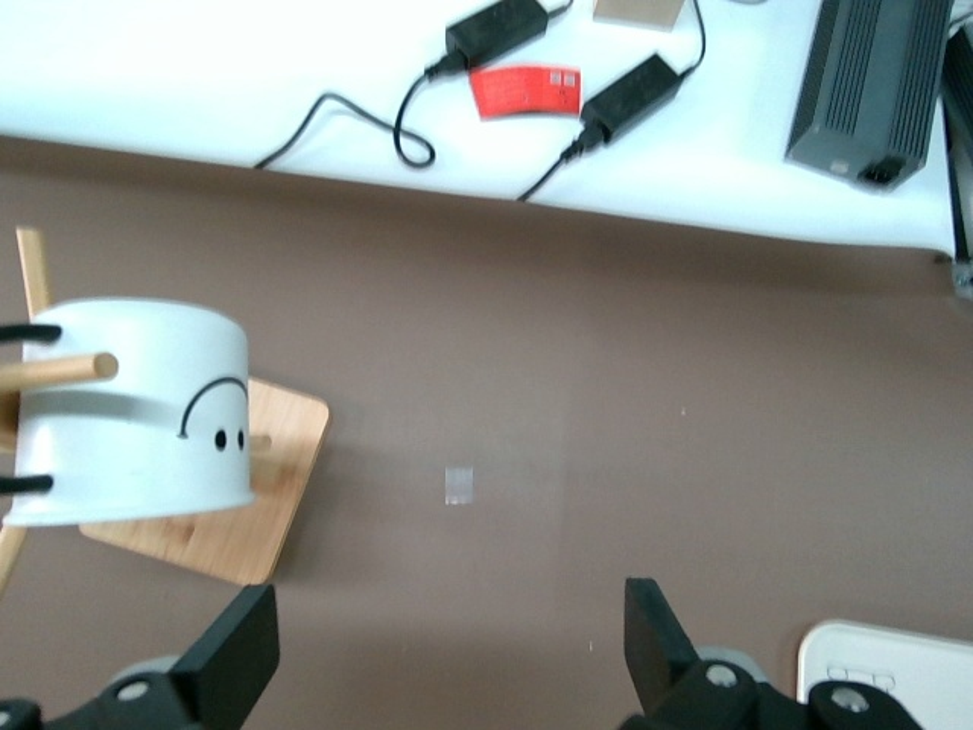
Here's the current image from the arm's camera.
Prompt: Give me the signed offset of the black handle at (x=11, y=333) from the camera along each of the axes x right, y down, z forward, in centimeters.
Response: (-17.6, -1.4, 21.4)

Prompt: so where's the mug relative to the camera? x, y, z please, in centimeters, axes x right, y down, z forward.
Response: (-13.4, 2.7, 22.9)

